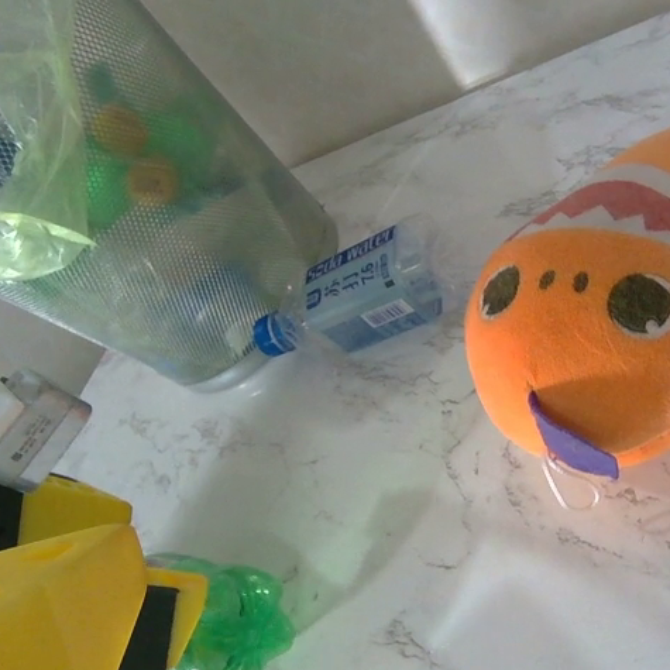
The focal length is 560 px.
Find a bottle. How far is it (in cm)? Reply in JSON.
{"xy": [367, 295], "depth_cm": 34.3}
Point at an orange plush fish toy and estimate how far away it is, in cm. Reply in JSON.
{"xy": [621, 318], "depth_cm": 18.6}
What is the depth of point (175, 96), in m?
0.37
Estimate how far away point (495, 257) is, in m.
0.24
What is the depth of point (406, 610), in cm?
27.1
